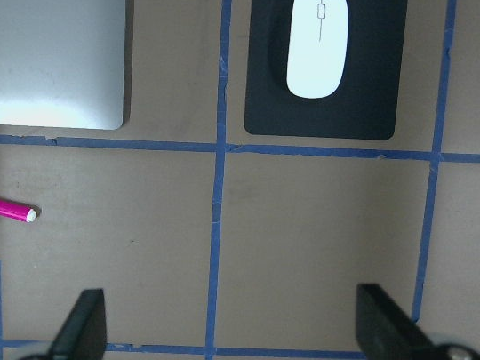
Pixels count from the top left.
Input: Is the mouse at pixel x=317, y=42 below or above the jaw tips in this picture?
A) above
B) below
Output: A
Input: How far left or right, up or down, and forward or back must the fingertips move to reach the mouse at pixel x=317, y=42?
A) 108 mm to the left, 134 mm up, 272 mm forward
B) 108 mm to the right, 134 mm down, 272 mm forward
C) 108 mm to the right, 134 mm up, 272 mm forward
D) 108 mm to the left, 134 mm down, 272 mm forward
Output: C
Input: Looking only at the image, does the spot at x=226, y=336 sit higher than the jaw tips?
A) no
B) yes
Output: A
